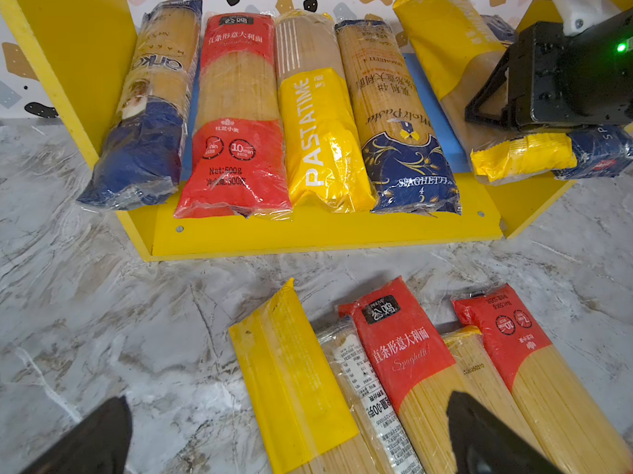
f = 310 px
- the spot at pixel (137, 23) vs the spot at pixel (3, 376) closest: The spot at pixel (3, 376).
- more distant of the spot at pixel (172, 103) / the spot at pixel (259, 51): The spot at pixel (259, 51).
- depth at the yellow pack located at (518, 155): 11.3 in.
- Euclidean the spot at pixel (472, 195)–the yellow pack located at (518, 155): 8.8 in.
- the spot at pixel (112, 179) camera depth: 8.6 in.
- farthest of the spot at pixel (472, 195) and the spot at pixel (460, 318): The spot at pixel (472, 195).
- est. distance the spot at pixel (172, 103) to the spot at pixel (259, 51): 4.6 in.
